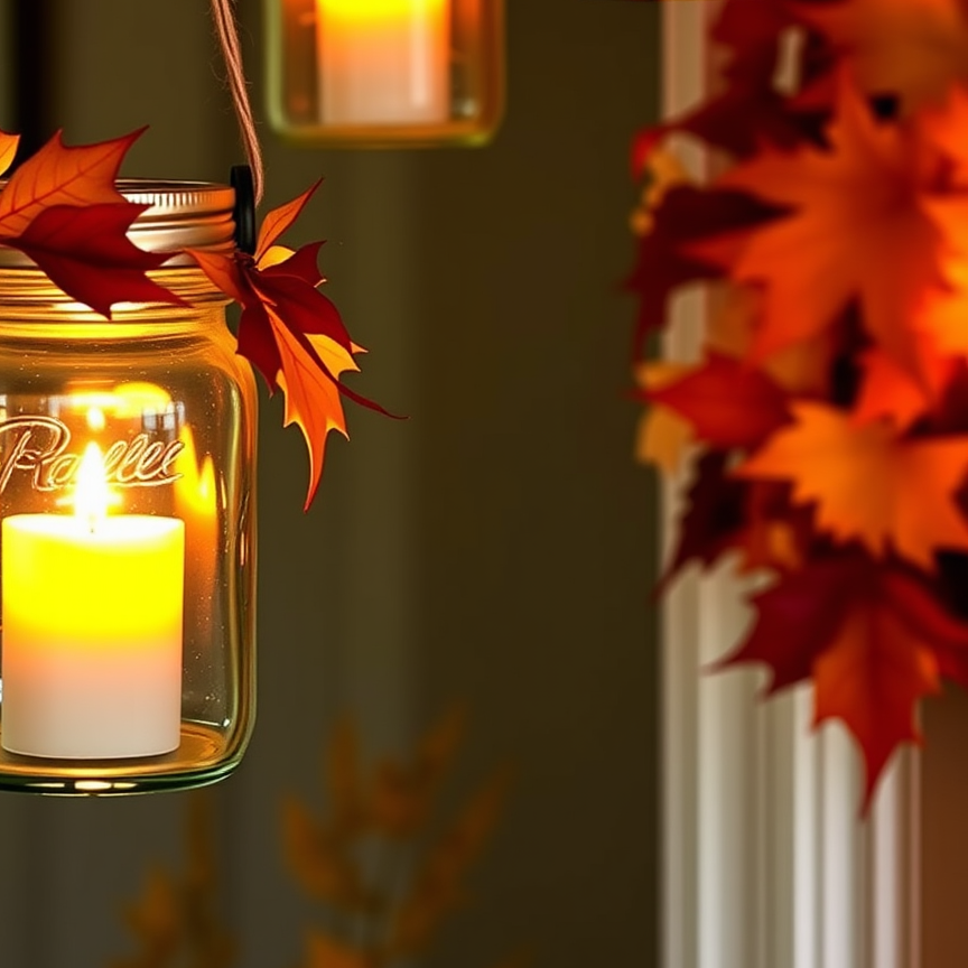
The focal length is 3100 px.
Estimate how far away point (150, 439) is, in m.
0.730
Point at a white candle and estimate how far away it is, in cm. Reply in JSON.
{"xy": [92, 631], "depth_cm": 72.0}
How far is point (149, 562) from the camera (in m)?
0.726
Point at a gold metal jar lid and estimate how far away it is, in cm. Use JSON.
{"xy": [147, 230], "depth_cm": 68.1}
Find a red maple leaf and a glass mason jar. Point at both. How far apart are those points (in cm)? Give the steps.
Red maple leaf: at (290, 331), depth ≈ 69.7 cm
Glass mason jar: at (90, 523), depth ≈ 72.0 cm
Difference across the image ≈ 6.6 cm
Depth difference = 72.0 - 69.7 = 2.3 cm
Straight-line distance = sqrt(difference across the image^2 + depth difference^2) = sqrt(6.6^2 + 2.3^2) = 7.0 cm
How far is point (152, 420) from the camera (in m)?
0.727
